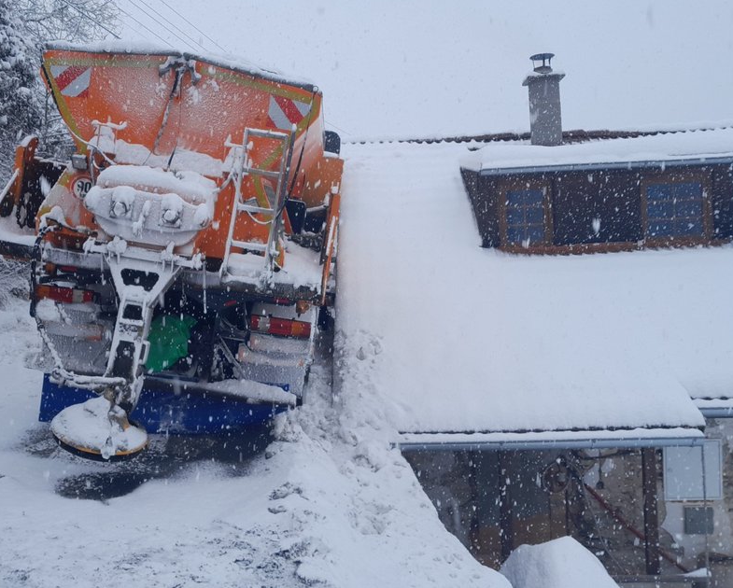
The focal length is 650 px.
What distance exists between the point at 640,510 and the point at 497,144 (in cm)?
572

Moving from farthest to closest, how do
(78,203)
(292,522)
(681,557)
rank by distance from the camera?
(681,557), (78,203), (292,522)

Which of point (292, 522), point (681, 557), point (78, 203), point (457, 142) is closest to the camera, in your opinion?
point (292, 522)

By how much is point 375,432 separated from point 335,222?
2203 mm

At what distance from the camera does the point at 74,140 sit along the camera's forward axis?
497 cm

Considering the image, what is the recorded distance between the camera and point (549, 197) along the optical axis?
9533mm

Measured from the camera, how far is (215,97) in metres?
4.96

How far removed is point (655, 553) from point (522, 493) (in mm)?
1571

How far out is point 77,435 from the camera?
151 inches

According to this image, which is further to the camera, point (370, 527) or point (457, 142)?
point (457, 142)

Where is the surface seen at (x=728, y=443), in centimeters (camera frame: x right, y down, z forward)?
(422, 174, 794)

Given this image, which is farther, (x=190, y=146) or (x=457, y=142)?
(x=457, y=142)

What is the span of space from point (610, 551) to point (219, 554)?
6.69 metres

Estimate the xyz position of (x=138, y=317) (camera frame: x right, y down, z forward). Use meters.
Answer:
(-1.44, 0.15, 4.07)

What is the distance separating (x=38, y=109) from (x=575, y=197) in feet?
31.7

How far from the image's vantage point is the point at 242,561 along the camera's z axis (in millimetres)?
3311

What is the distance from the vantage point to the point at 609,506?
8539 millimetres

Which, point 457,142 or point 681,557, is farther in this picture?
point 457,142

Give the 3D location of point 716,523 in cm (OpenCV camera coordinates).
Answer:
(418, 274, 817)

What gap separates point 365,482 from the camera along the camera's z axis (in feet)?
16.9

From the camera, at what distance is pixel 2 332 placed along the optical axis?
8.77 meters

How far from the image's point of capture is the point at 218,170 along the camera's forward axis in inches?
195

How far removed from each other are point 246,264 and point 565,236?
638 cm
